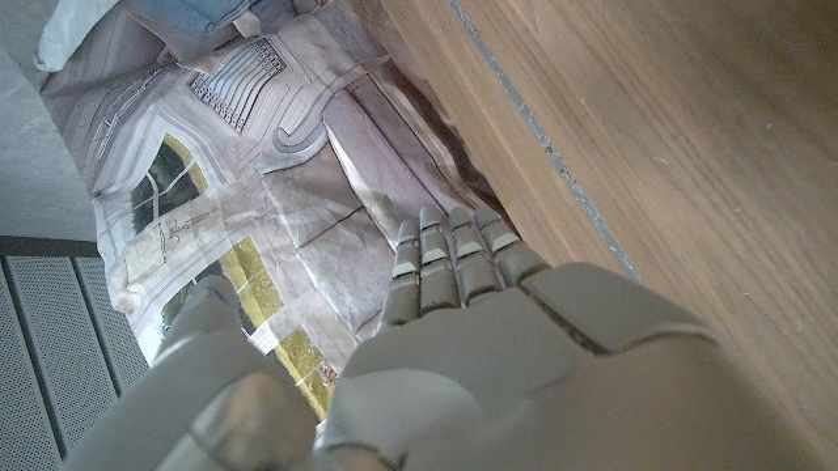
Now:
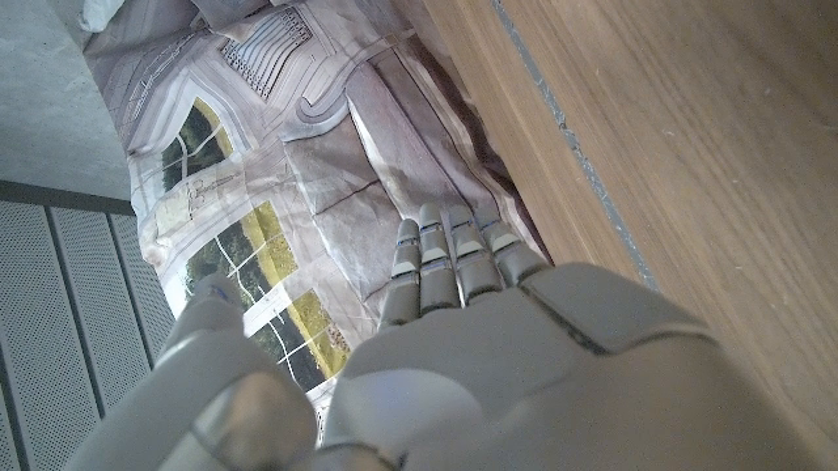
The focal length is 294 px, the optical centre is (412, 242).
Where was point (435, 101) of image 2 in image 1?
[415, 124]
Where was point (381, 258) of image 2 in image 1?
[371, 286]
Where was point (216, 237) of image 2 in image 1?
[194, 279]
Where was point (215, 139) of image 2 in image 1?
[188, 175]
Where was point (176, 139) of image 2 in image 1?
[145, 177]
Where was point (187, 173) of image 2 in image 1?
[159, 212]
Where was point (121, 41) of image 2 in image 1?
[81, 79]
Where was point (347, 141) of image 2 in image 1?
[328, 169]
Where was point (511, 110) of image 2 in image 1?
[493, 132]
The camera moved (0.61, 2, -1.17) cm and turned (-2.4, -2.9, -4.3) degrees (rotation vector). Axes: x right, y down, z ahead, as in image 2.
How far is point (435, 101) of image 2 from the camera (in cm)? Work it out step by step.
Match in image 1: (415, 124)
Lens distortion: small, but non-square pixels can throw off triangulation
Depth ≈ 55.9 cm
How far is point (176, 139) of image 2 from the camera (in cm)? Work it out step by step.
Match in image 1: (145, 177)
Lens distortion: small
With the camera's turn undone = (145, 177) rotated by (2.4, 2.9, 4.3) degrees = (174, 148)
Parallax in y = 148 − 139 = 9 px, too small to triangulate
Depth ≈ 73.9 cm
